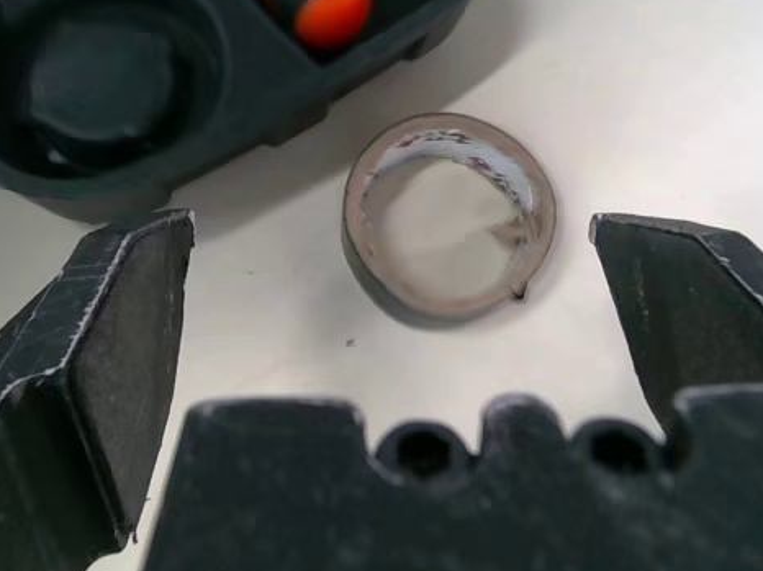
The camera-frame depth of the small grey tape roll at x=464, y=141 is 15.5 centimetres.
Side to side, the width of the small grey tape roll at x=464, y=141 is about 5.0 centimetres.
